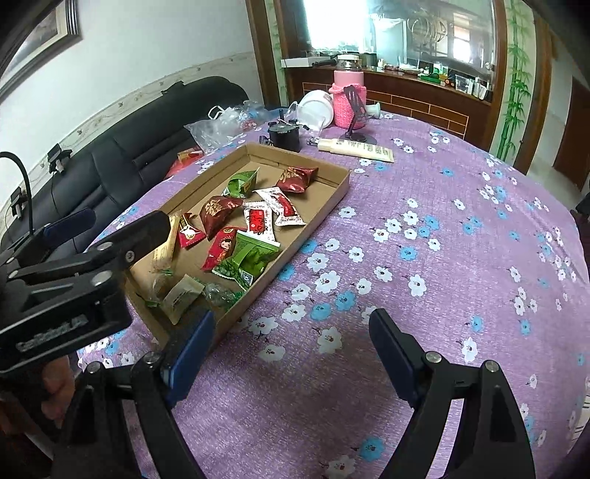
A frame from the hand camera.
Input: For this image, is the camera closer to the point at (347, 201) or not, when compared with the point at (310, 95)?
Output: yes
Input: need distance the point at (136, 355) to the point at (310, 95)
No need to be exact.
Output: approx. 23 inches
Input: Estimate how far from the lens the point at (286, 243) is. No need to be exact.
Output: approx. 11 inches
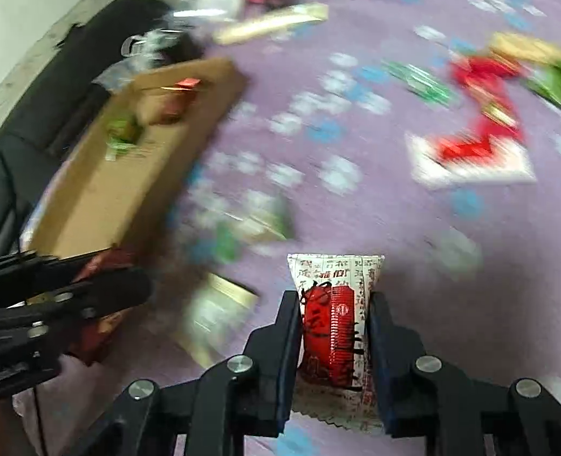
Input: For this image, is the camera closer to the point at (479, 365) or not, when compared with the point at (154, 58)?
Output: yes
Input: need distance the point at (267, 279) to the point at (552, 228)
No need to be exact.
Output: approx. 7 inches
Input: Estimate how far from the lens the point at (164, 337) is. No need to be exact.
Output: approx. 8 inches
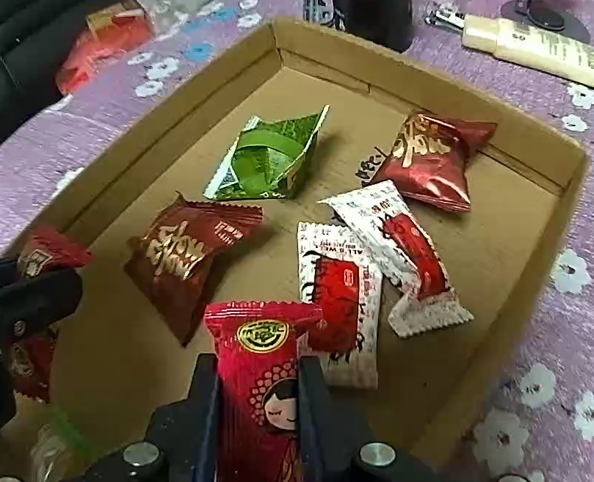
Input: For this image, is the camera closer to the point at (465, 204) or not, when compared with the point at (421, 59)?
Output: yes
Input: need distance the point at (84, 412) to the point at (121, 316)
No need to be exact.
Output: approx. 2 inches
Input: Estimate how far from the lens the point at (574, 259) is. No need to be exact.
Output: approx. 8 inches
